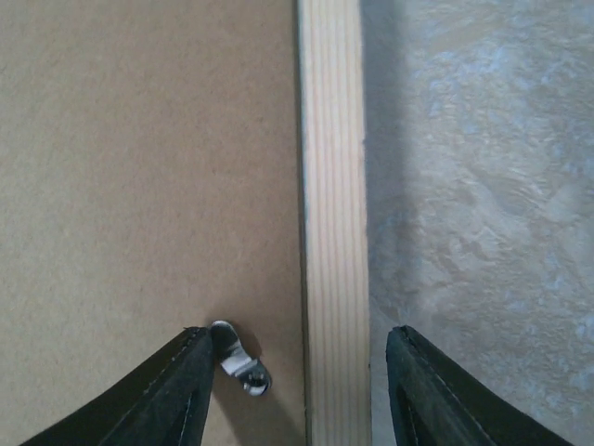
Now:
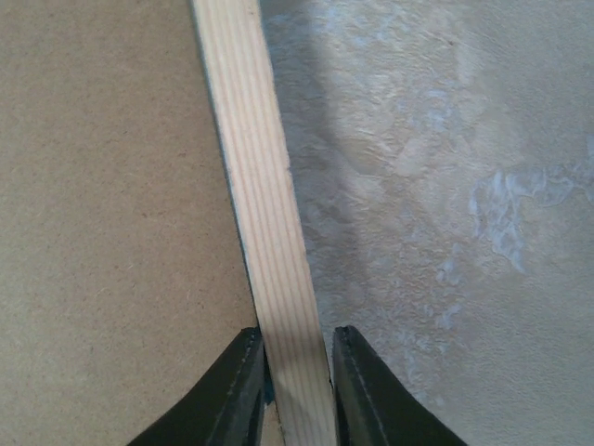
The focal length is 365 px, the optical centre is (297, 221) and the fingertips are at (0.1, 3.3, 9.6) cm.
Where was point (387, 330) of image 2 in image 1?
[516, 379]
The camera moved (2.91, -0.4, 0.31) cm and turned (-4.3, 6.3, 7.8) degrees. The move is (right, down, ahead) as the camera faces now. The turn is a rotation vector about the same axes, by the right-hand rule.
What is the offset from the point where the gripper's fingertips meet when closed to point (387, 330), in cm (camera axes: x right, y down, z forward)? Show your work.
In image 1: (516, 379)
Lens distortion: small
Without the rotation = (516, 379) rotated by (4.3, -6.3, -7.8) degrees = (476, 314)
Parallax in x = 476 - 387 = 89 px
Pixels from centre = 476 - 297 = 179 px
Depth = (focal length * move right - pixels from centre * move ahead) / parallax = (365 * 2.91 - 179 * 0.31) / 89 = (1062.15 - 55.49) / 89 = 1006.66 / 89 = 11.3 cm
Right of the camera = (x - centre x) * depth / focal length = (387 - 297) * 11.3 / 365 = 2.8 cm
Down from the camera = (y - centre y) * depth / focal length = (330 - 221) * 11.3 / 365 = 3.4 cm
Offset = (right, down, depth) - fingertips = (2.8, 3.4, 11.3) - (0.1, 3.3, 9.6) = (2.7, 0.1, 1.7) cm
If I closed now, would that point be between the fingertips? maybe
